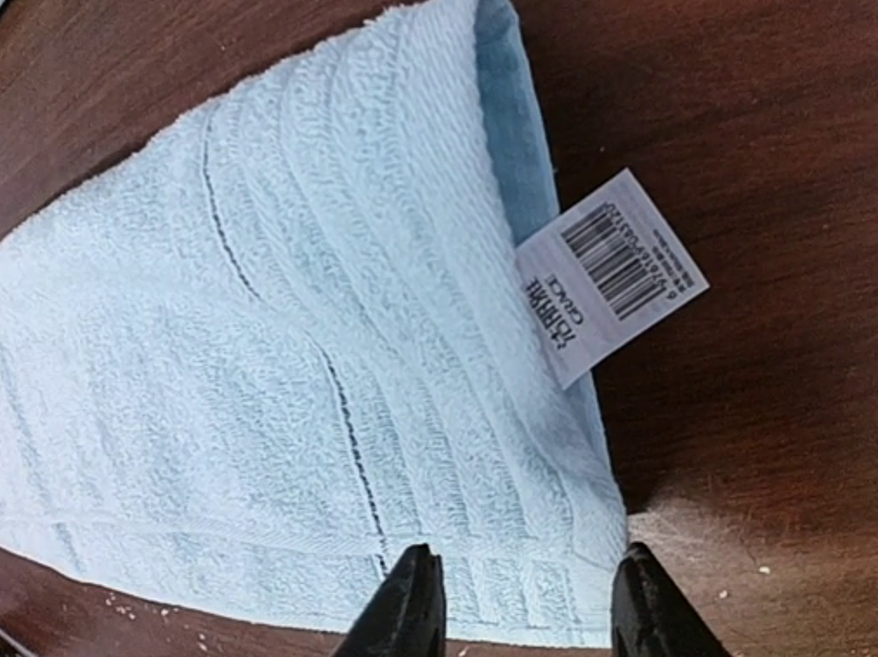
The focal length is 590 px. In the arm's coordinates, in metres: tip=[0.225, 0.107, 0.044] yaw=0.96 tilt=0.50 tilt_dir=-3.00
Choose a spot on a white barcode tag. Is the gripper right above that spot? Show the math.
White barcode tag: pixel (606, 269)
Going straight down, the gripper lands at: (564, 515)
Error right in the image ≈ 0.006 m
Error up in the image ≈ 0.049 m
Image right, in the arm's axes = (cos(yaw), sin(yaw)) = (cos(0.96), sin(0.96)) = (0.574, 0.819)
Image up, in the arm's axes = (-sin(yaw), cos(yaw)) = (-0.819, 0.574)
Move = error right × image right + error up × image up = 0.006 × (0.574, 0.819) + 0.049 × (-0.819, 0.574) = (-0.037, 0.033) m
Target = tip + move = (0.225, 0.107) + (-0.037, 0.033) = (0.188, 0.140) m
Distance to move = √((-0.037)² + 0.033²) = 0.050 m
Lined up (within 0.02 m)? 0.050 ≥ 0.02, so no
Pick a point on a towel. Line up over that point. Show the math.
Towel: pixel (252, 371)
Going straight down, the gripper lands at: (564, 515)
Error right in the image ≈ -0.087 m
Error up in the image ≈ 0.022 m
Image right, in the arm's axes = (cos(yaw), sin(yaw)) = (cos(0.96), sin(0.96)) = (0.574, 0.819)
Image up, in the arm's axes = (-sin(yaw), cos(yaw)) = (-0.819, 0.574)
Move = error right × image right + error up × image up = -0.087 × (0.574, 0.819) + 0.022 × (-0.819, 0.574) = (-0.068, -0.059) m
Target = tip + move = (0.225, 0.107) + (-0.068, -0.059) = (0.157, 0.048) m
Distance to move = √((-0.068)² + (-0.059)²) = 0.090 m
Lined up to begin with (within 0.02 m)? 0.090 ≥ 0.02, so no
